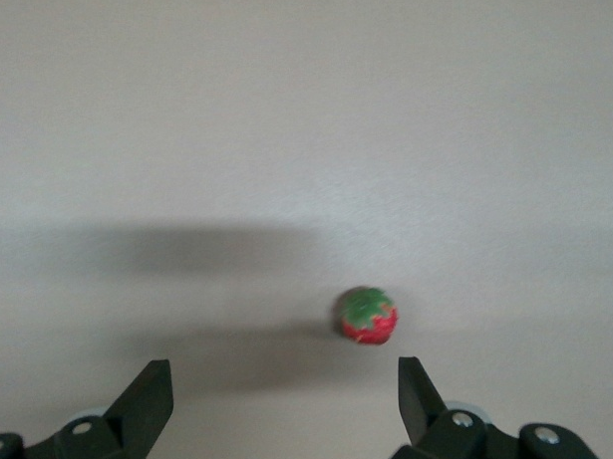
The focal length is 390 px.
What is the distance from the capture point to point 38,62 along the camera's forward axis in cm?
22.9

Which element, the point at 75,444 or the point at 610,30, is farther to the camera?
the point at 610,30

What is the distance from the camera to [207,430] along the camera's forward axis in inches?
9.04

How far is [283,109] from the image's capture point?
0.776 feet

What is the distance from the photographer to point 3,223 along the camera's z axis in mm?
226

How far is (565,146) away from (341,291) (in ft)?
0.569

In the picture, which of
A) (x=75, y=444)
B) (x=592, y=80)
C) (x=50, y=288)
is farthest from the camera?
(x=592, y=80)

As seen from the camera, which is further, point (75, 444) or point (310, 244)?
point (310, 244)

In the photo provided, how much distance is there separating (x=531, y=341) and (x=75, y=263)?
28.5 centimetres

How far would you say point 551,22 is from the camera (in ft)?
0.810

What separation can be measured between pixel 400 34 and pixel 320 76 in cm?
5.8

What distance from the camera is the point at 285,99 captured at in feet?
0.777

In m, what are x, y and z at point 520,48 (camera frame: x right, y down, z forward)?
(0.139, -0.118, 0.245)

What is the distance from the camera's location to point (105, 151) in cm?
23.0

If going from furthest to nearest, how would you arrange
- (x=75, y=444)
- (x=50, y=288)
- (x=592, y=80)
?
1. (x=592, y=80)
2. (x=50, y=288)
3. (x=75, y=444)

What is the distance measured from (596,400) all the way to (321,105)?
25.8 cm

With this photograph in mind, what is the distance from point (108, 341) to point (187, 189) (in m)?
0.101

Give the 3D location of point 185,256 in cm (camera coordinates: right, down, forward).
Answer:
(-7.2, 1.6, 23.1)

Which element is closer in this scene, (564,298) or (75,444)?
(75,444)

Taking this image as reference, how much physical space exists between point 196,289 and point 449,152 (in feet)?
0.581

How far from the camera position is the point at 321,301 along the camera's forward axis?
235 mm

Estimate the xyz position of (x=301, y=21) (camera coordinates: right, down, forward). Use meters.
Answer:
(-0.003, -0.129, 0.238)

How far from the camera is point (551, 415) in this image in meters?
0.242
